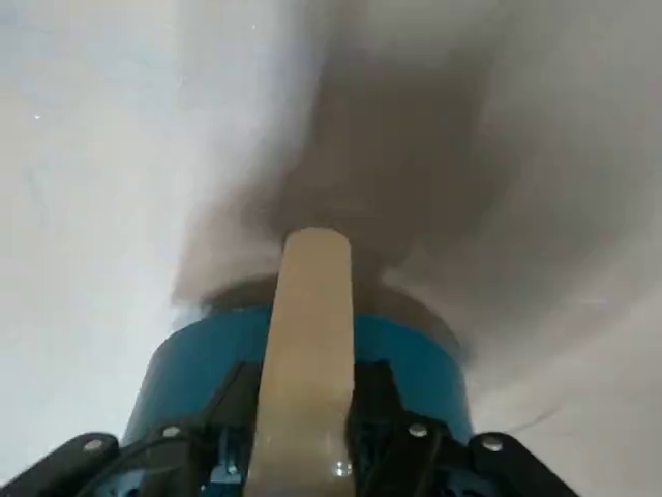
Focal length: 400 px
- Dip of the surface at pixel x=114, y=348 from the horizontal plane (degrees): 0
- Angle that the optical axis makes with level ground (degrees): 48
